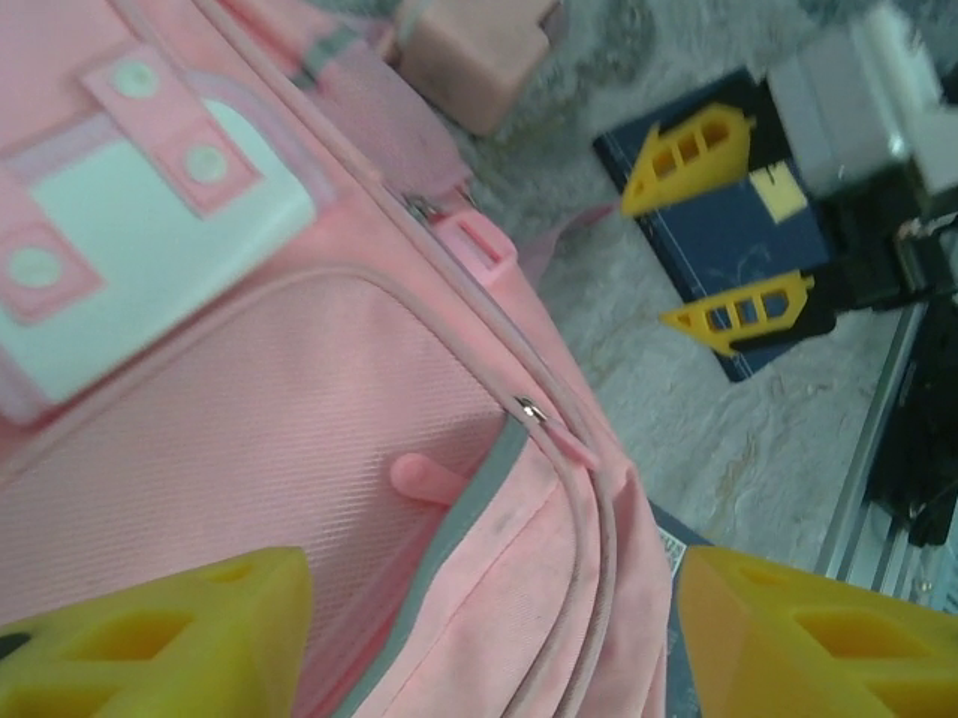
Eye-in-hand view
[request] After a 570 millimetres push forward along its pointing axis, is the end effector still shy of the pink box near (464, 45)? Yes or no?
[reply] no
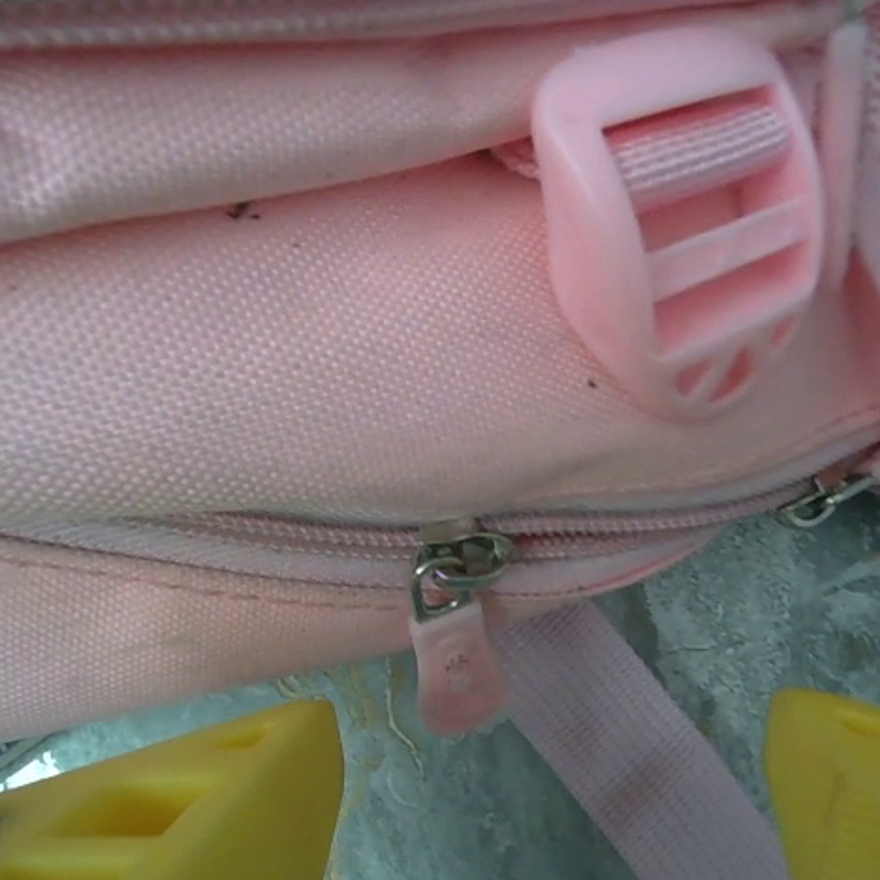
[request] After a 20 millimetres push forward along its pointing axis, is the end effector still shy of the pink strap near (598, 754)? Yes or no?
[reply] yes
